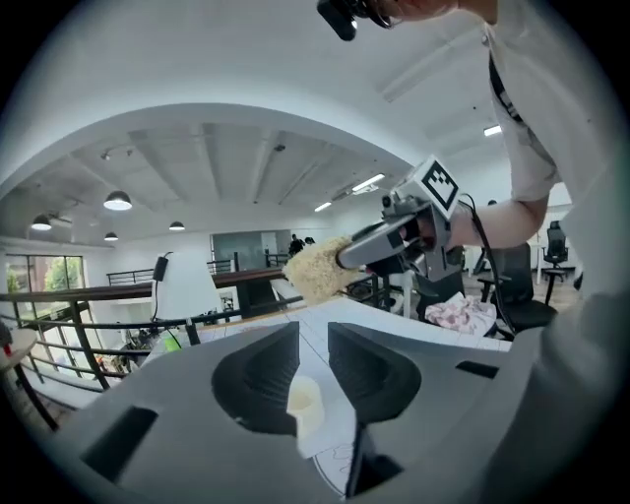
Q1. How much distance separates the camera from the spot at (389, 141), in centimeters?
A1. Somewhere near 148.9 centimeters.

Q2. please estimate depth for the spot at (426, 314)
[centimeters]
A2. Around 92.9 centimeters.

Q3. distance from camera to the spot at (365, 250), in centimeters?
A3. The spot at (365, 250) sits about 16.2 centimeters away.

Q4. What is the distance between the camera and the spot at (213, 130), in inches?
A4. 82.3 inches.

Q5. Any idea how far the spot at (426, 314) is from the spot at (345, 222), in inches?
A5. Around 215.1 inches.

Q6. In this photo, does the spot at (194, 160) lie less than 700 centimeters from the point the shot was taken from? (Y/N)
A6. Y.

